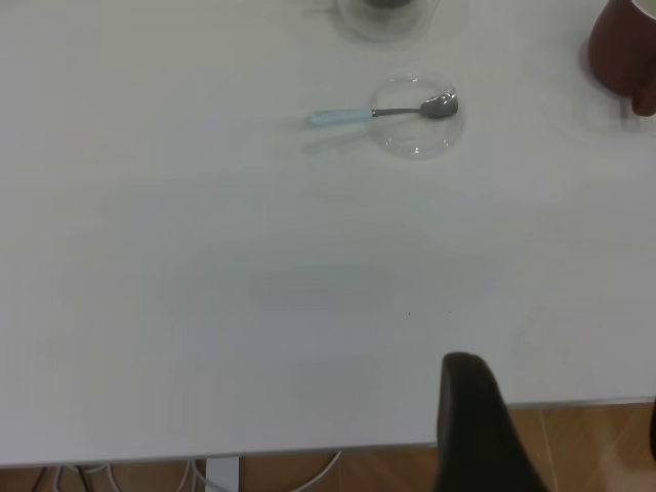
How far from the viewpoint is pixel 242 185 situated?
1.752 feet

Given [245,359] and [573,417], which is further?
[573,417]

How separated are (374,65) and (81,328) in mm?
344

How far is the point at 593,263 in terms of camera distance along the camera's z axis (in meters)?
0.503

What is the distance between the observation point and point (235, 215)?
20.51 inches

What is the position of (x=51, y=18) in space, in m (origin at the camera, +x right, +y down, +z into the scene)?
(-0.273, -0.226, 0.611)

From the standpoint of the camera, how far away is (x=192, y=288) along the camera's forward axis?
494mm

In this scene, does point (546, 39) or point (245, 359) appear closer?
point (245, 359)

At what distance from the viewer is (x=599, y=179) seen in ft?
1.754

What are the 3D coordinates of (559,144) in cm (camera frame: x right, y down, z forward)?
(19.5, -9.5, 55.0)

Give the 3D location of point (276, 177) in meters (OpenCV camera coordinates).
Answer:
(-0.050, -0.065, 0.537)

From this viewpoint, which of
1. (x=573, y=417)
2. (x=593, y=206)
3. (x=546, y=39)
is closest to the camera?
(x=593, y=206)

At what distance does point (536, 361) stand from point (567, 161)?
0.182 m

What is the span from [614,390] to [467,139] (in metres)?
0.236

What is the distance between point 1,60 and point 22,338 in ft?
0.913

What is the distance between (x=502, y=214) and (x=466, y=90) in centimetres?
12.9

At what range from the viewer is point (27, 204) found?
0.525 m

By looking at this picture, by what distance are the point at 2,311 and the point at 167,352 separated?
133 millimetres

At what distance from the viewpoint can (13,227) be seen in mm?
517

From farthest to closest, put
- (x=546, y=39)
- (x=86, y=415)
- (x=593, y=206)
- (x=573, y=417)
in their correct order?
(x=573, y=417) → (x=546, y=39) → (x=593, y=206) → (x=86, y=415)

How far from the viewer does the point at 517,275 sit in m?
0.499

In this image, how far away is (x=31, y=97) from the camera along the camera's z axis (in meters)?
0.571

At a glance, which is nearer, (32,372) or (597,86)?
(32,372)
